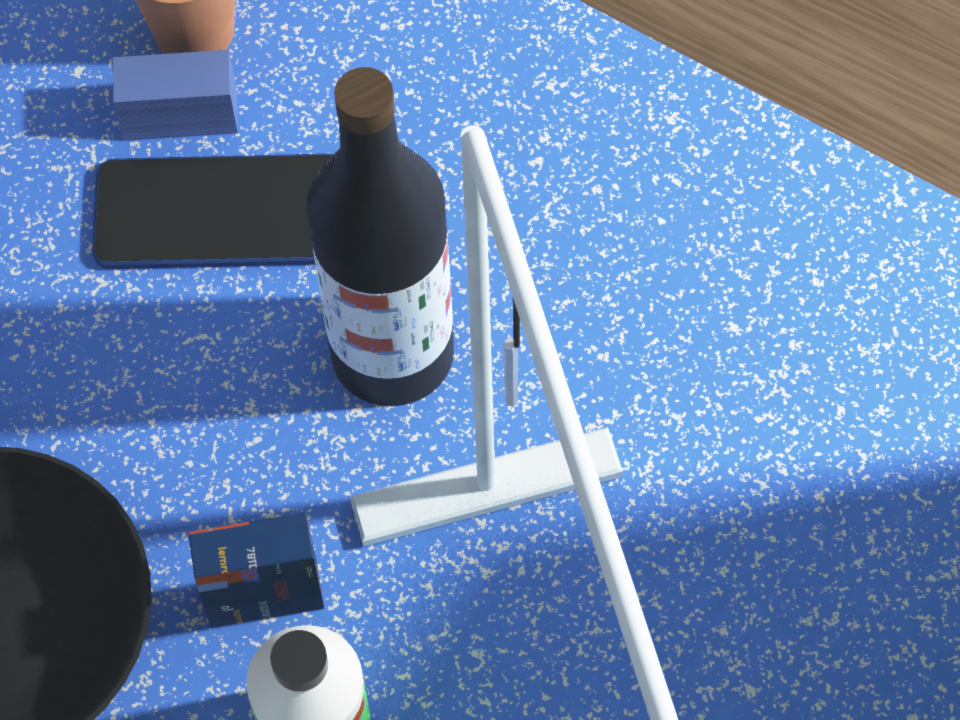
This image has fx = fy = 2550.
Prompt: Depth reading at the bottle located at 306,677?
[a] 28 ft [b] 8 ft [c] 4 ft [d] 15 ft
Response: [c]

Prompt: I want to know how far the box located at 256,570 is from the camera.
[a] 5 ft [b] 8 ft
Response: [a]

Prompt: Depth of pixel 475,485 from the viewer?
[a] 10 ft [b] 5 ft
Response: [b]

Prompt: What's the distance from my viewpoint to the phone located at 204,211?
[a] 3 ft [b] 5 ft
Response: [b]

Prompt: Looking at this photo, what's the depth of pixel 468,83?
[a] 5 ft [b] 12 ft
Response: [a]

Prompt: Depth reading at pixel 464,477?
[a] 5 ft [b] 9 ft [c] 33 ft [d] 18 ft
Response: [a]

